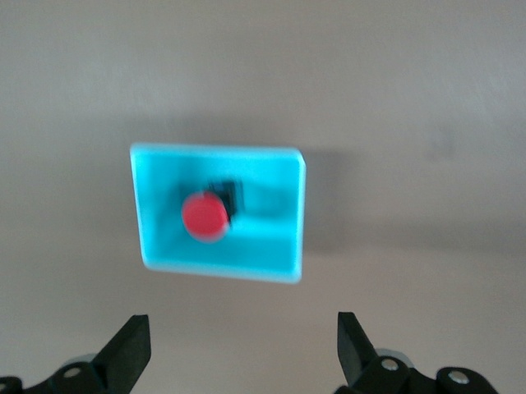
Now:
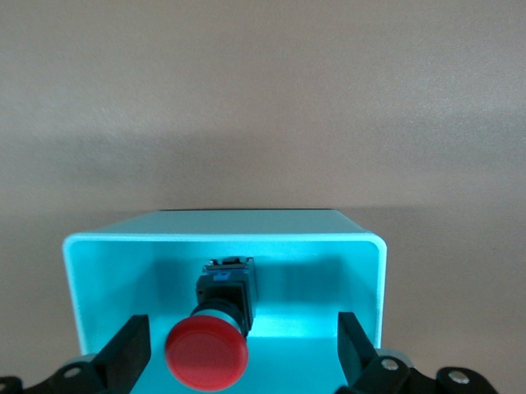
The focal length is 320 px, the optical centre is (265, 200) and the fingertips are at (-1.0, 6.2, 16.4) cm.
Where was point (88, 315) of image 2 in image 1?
[142, 199]
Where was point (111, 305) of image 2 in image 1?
[154, 199]
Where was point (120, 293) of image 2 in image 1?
[159, 194]
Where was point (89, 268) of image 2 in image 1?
[143, 174]
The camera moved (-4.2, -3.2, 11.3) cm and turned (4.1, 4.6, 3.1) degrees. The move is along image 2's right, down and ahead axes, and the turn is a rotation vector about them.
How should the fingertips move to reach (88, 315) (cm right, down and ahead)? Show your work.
Match in image 1: (142, 199)
Lens distortion: small
With the camera's turn undone = (142, 199) rotated by (-4.1, -4.6, -3.1) degrees = (112, 230)
Shift in y = 230 - 315 = -85 px
Pixels from centre = 230 - 200 = 30 px
Depth = (focal length * move down - pixels from centre * move ahead) / shift = (320 * (-3.2) - 30 * 11.3) / (-85) = (-1024 - 339) / (-85) = -1363 / (-85) = 16.0 cm
Right of the camera: about -9.0 cm
Down from the camera: about 5.8 cm
From the fingertips = (right, down, depth) - fingertips = (-9.0, 5.8, 16.0) - (-1.0, 6.2, 16.4) = (-8.0, -0.4, -0.4) cm
Is that point where the fingertips would close? no
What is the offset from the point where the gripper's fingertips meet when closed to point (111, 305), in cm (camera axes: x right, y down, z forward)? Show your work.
Match in image 1: (154, 199)
Lens distortion: small
With the camera's turn undone = (154, 199) rotated by (-4.1, -4.6, -3.1) degrees = (125, 229)
Shift in y = 229 - 305 = -76 px
Pixels from centre = 229 - 200 = 29 px
Depth = (focal length * move down - pixels from centre * move ahead) / shift = (320 * (-3.2) - 29 * 11.3) / (-76) = (-1024 - 327.7) / (-76) = -1351.7 / (-76) = 17.8 cm
Right of the camera = (x - centre x) * depth / focal length = (111 - 265) * 17.8 / 320 = -8.6 cm
Down from the camera = (y - centre y) * depth / focal length = (305 - 200) * 17.8 / 320 = 5.8 cm
From the fingertips = (right, down, depth) - fingertips = (-8.6, 5.8, 17.8) - (-1.0, 6.2, 16.4) = (-7.6, -0.4, 1.4) cm
Is that point where the fingertips would close? no
